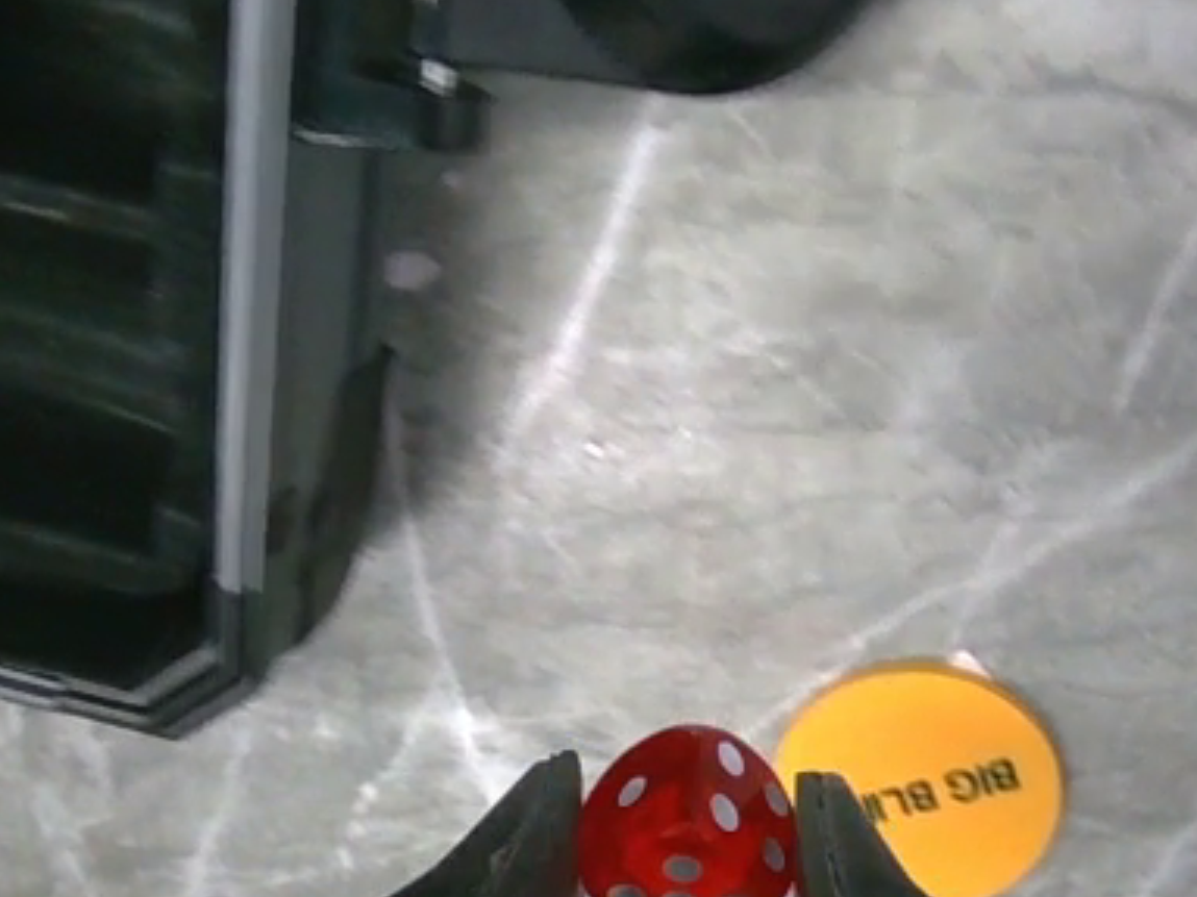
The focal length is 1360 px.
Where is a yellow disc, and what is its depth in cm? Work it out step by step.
Location: (923, 732)
Edges: (838, 686), (1044, 854)
Apparent span = sqrt((1044 - 838)^2 + (854 - 686)^2) = 266 px
Actual span ≈ 4.6 cm
Depth = focal length * actual span / apparent span = 1360 * 4.6 / 266 = 23.5 cm
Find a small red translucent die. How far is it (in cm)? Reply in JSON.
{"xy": [682, 820], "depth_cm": 14.4}
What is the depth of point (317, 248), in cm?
16.0
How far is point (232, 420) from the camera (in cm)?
15.9
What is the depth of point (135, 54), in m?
0.182
